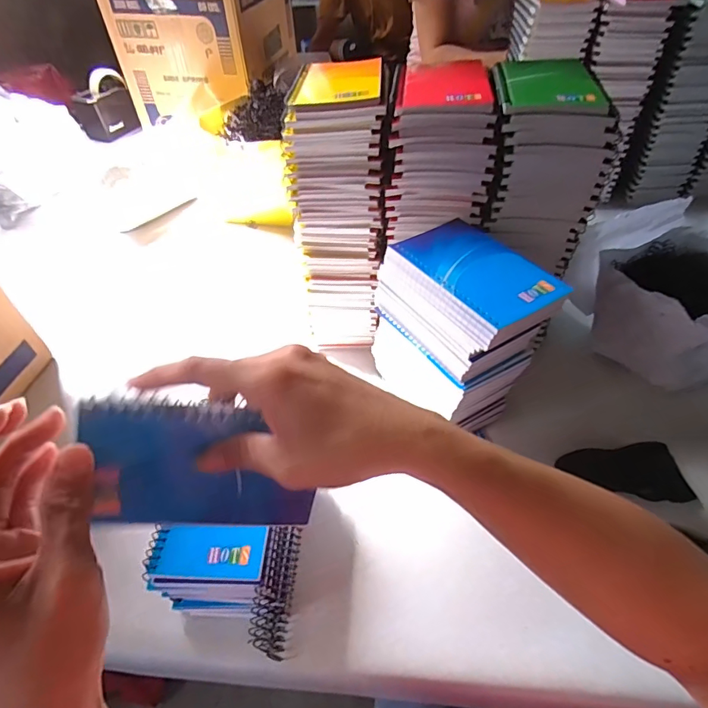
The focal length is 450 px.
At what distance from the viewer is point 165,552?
0.330 m

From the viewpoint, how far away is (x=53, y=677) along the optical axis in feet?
0.577

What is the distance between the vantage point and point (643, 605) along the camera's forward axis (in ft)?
0.749

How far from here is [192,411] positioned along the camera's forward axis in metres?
0.233

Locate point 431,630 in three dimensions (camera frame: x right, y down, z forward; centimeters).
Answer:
(6.2, 22.2, 36.0)

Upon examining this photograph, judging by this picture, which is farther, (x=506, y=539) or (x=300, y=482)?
(x=506, y=539)

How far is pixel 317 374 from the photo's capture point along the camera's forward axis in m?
0.221

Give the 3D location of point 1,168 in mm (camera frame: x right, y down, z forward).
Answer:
(-612, -322, 781)

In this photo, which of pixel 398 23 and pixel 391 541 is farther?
pixel 398 23

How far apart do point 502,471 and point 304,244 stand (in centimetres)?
34.2

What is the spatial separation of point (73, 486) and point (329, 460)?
0.114 m

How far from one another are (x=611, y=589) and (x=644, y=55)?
2.376ft

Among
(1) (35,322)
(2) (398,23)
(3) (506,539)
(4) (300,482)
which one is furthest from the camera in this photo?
(2) (398,23)

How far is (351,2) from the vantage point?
1.676m

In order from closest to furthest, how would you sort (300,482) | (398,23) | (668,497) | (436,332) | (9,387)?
(300,482) → (436,332) → (668,497) → (9,387) → (398,23)

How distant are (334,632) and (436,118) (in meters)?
0.435

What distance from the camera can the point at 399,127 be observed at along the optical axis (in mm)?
389

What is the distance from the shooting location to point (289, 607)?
37.7 cm

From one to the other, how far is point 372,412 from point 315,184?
30.2 centimetres

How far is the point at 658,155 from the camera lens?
71.6 cm

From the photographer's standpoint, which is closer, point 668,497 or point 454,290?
point 454,290

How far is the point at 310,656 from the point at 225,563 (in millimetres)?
107

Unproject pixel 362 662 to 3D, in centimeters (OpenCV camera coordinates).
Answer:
(0.6, 24.2, 35.3)
